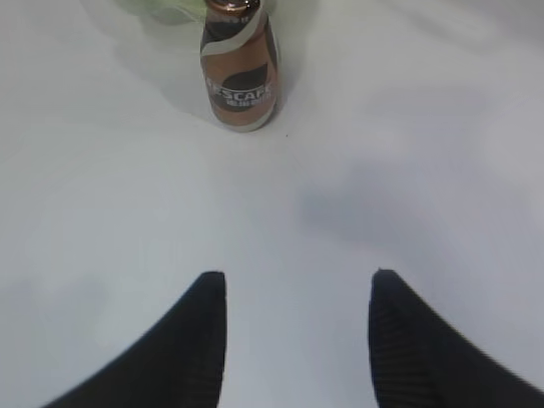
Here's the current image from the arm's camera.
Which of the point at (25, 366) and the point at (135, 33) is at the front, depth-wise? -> The point at (25, 366) sits closer.
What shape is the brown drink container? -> It is roughly cylindrical, with a rounded bottom edge.
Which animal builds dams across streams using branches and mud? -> Beavers build dams across streams using branches and mud.
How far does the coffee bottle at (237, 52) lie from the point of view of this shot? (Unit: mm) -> Somewhere near 311mm.
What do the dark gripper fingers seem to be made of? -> Black plastic or rubber
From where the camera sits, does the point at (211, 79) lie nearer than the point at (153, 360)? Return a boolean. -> false
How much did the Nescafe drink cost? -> Can't tell from the photo.
